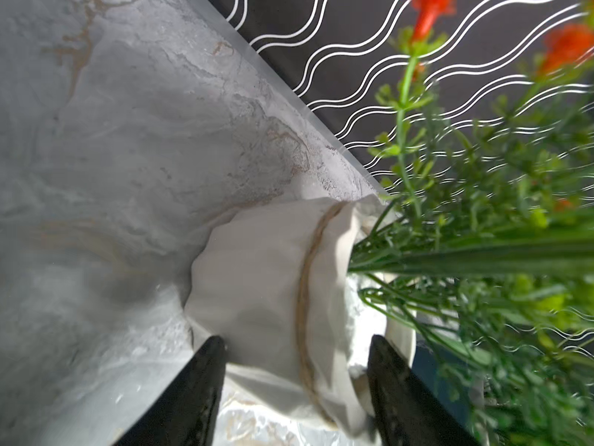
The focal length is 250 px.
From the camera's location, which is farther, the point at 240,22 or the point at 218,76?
the point at 240,22

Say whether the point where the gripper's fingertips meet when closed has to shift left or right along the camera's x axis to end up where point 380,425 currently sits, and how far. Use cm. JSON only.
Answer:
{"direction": "right", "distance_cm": 2.8}

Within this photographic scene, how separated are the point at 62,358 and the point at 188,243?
0.056 meters

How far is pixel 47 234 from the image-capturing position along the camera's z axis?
0.085 metres

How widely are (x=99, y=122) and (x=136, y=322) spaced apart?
7.8 centimetres

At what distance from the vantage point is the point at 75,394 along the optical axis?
0.287 feet

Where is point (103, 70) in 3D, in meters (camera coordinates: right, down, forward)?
(-0.082, -0.060, 0.102)

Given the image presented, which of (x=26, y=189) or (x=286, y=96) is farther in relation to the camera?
(x=286, y=96)

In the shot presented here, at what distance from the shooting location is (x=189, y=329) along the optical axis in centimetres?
12.0

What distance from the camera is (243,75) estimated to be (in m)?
0.166

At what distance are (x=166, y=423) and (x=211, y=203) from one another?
0.094 meters

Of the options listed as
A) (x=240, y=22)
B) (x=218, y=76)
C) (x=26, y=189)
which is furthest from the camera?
(x=240, y=22)

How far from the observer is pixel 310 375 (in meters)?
0.088

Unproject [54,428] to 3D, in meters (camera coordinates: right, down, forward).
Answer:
(-0.078, 0.062, 0.083)

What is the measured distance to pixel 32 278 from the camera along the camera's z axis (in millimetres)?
82

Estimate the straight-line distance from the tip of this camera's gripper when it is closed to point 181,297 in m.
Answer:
0.060

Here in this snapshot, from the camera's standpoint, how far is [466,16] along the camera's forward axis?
0.176 metres

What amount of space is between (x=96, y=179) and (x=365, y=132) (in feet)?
0.831

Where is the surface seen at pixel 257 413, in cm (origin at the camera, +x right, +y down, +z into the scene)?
(-2.2, 10.0, 14.5)

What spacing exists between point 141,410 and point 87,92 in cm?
12.0

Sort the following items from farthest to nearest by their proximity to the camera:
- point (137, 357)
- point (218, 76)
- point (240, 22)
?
point (240, 22), point (218, 76), point (137, 357)

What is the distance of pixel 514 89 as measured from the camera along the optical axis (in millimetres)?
231

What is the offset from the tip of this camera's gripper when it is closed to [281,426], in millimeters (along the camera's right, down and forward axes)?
(-9, 71, 61)

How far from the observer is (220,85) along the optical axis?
149 mm

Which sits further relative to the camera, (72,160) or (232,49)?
(232,49)

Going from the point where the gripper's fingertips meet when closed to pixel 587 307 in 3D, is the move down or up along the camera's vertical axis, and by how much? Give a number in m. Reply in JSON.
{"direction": "up", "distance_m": 0.024}

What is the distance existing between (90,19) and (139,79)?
0.082 feet
